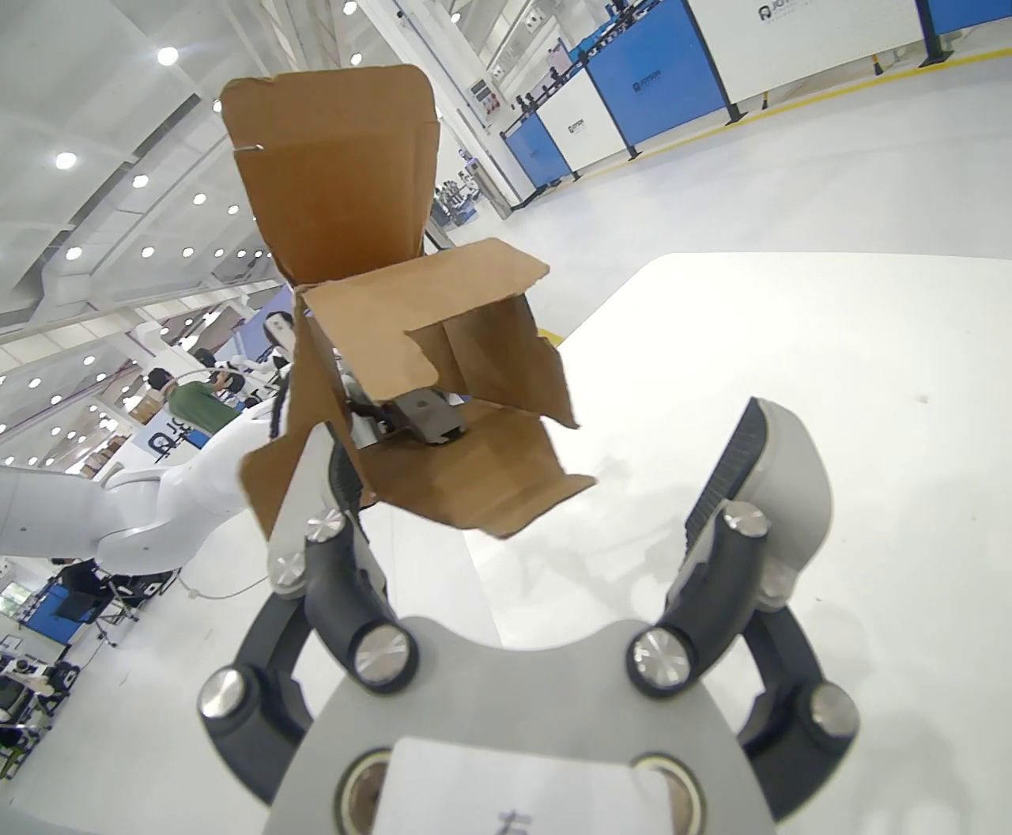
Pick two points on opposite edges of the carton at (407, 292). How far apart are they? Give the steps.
Physical span ≈ 16.9 cm
Edge pixels: (395, 67), (419, 514)
Span in pixels = sqrt((419 - 395)^2 + (514 - 67)^2) = 448 px
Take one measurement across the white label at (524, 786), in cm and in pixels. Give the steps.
Physical span ≈ 3.5 cm
Edge pixels: (383, 786), (666, 786)
Span in pixels = 666 - 383 = 283 px
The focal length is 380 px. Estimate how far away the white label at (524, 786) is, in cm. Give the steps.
Depth = focal length * physical span / span in pixels = 380 * 3.5 / 283 = 4.7 cm
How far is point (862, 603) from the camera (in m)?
0.238
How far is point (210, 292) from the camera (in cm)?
537.9
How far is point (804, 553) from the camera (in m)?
0.078
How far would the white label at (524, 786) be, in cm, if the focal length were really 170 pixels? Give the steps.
Depth = focal length * physical span / span in pixels = 170 * 3.5 / 283 = 2.1 cm
